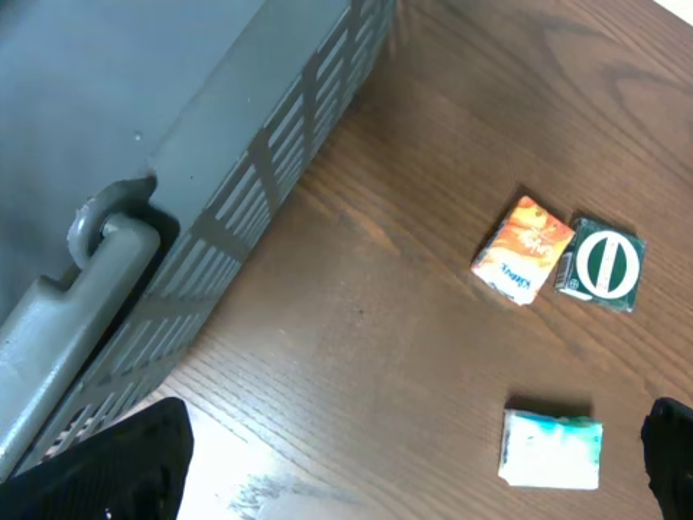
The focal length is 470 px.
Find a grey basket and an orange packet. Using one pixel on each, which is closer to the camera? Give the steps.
Grey basket: pixel (270, 67), depth ~ 18.1 cm
Orange packet: pixel (517, 259), depth ~ 36.9 cm
Depths: 18.1 < 36.9
Closer: grey basket
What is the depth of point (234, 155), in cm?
17.6
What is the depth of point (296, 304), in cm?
36.7
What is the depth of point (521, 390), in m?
0.39
